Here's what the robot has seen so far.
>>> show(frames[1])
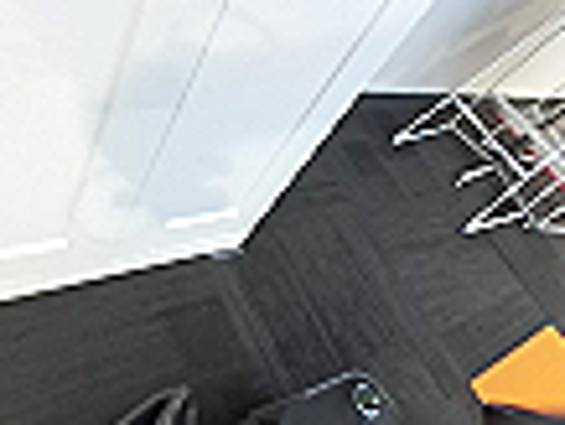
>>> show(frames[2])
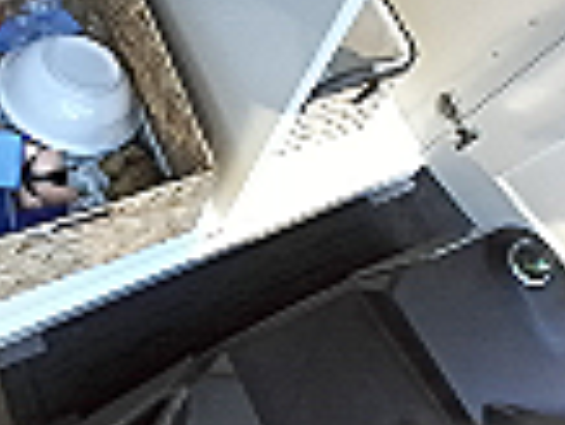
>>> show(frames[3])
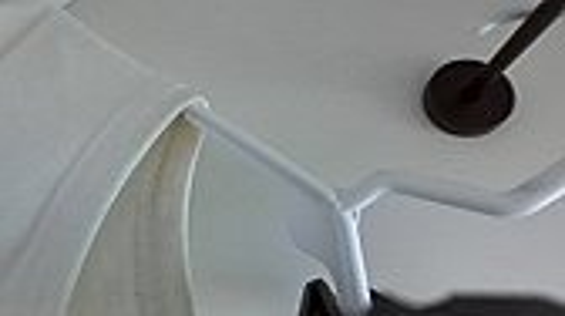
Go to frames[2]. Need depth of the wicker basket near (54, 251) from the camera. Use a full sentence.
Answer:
The image puts the wicker basket near (54, 251) at a depth of 48 cm.
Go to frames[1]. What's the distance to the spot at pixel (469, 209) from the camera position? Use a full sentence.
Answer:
The camera is separated from the spot at pixel (469, 209) by 198 cm.
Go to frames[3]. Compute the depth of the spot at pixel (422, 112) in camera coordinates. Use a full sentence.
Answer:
The distance between the lens and the spot at pixel (422, 112) is 20 cm.
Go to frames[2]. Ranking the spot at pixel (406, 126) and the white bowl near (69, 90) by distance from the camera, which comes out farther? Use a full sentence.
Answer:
In terms of distance to the camera, between the spot at pixel (406, 126) and the white bowl near (69, 90) the larger belongs to the spot at pixel (406, 126).
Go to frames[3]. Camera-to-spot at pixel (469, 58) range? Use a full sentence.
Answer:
The camera depth at the spot at pixel (469, 58) is 21 cm.
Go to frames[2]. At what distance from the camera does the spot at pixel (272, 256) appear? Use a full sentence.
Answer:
Along the camera's viewing axis, the spot at pixel (272, 256) is 78 cm out.
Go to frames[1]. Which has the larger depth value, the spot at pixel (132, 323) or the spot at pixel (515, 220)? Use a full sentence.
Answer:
Of the pair the spot at pixel (132, 323) and the spot at pixel (515, 220), the one farther out is the spot at pixel (515, 220).
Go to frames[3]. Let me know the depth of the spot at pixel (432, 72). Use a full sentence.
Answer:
Measured from the camera, the spot at pixel (432, 72) is 21 cm away.
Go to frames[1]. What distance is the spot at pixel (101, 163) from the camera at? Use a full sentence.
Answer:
The distance from the camera to the spot at pixel (101, 163) comes out to 70 cm.
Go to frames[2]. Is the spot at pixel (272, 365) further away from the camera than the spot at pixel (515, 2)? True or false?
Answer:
false
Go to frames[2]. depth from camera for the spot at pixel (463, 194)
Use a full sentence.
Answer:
From the lens, the spot at pixel (463, 194) is about 84 cm away.
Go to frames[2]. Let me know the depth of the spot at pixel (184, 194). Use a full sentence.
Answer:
The camera is separated from the spot at pixel (184, 194) by 51 cm.
